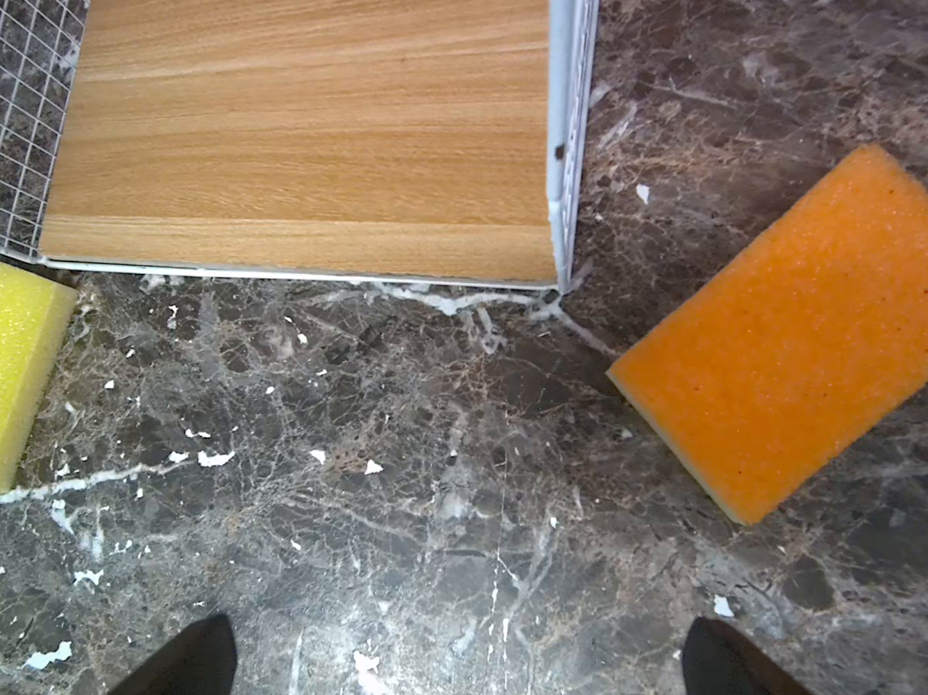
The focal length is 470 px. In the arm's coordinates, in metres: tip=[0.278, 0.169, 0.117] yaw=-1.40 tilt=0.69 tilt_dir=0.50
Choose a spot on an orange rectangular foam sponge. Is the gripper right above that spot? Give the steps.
Orange rectangular foam sponge: pixel (870, 286)
Spot straight below the gripper: (515, 555)
Offset right in the picture: about 0.127 m
Offset up in the picture: about 0.091 m
Picture right, in the arm's axes = (cos(yaw), sin(yaw)) = (cos(-1.40), sin(-1.40)) = (0.170, -0.985)
Picture up, in the arm's axes = (-sin(yaw), cos(yaw)) = (0.985, 0.170)
Move = offset right * picture right + offset up * picture up = 0.127 * (0.170, -0.985) + 0.091 * (0.985, 0.170) = (0.111, -0.110) m
Goal = tip + move = (0.278, 0.169) + (0.111, -0.110) = (0.389, 0.059) m
Distance to move = sqrt(0.111^2 + (-0.110)^2) = 0.156 m
Lined up (within 0.02 m)? 0.156 >= 0.02, so no
